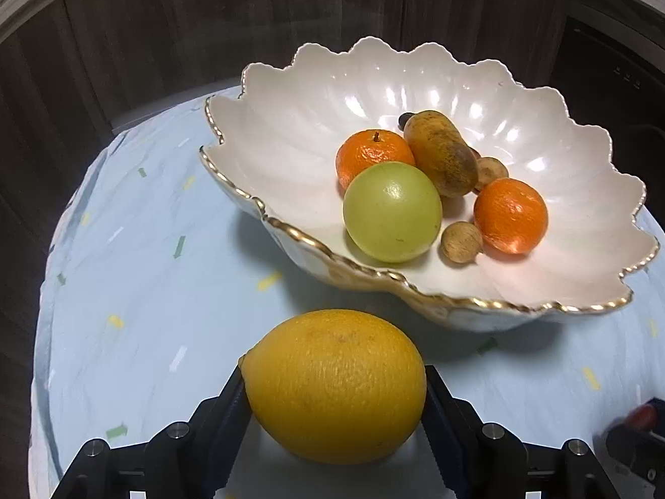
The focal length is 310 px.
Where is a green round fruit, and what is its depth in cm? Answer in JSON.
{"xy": [393, 206], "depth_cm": 12.6}
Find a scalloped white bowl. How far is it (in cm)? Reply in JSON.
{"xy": [281, 135], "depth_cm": 18.9}
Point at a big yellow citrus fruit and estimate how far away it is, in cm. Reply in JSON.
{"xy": [334, 381], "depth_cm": 7.9}
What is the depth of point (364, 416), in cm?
7.8
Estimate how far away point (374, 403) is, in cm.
7.9
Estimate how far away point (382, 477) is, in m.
0.110
